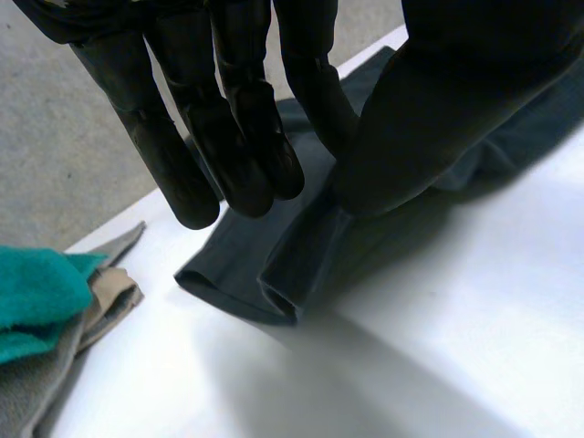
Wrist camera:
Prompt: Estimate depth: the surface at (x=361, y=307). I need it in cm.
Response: Relative to the camera, the surface at (x=361, y=307) sits at a depth of 21 cm.

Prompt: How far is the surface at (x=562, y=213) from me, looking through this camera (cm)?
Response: The distance between the lens and the surface at (x=562, y=213) is 20 cm.

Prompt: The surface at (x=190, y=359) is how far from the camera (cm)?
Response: Seen from the camera, the surface at (x=190, y=359) lies at a depth of 24 cm.

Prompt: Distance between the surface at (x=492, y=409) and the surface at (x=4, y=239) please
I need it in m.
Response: The surface at (x=492, y=409) and the surface at (x=4, y=239) sit about 0.71 m from each other.

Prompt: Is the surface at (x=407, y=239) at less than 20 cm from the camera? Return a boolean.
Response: False

